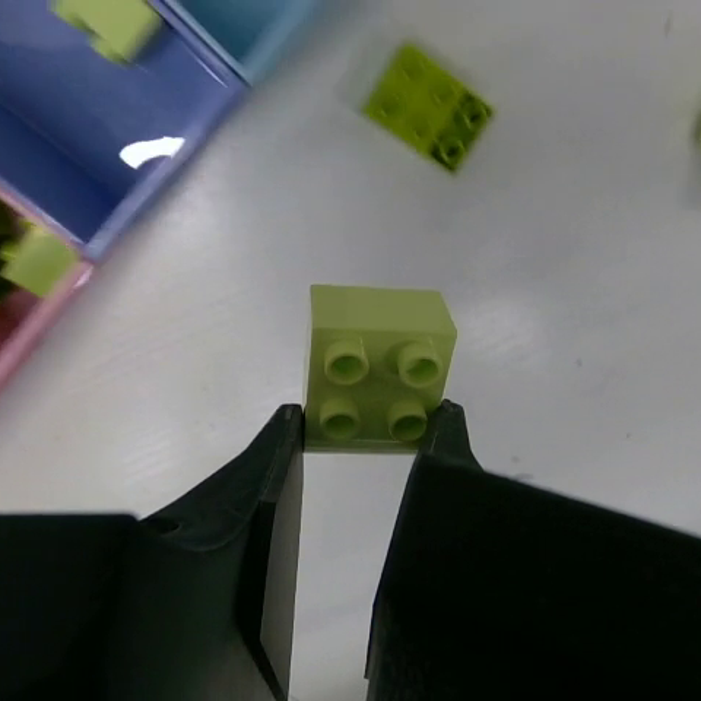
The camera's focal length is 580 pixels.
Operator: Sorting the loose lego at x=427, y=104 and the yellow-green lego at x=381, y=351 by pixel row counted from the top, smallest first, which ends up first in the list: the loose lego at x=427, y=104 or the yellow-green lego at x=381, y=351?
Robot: the loose lego
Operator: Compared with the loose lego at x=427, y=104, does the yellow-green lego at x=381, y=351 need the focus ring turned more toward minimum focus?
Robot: yes
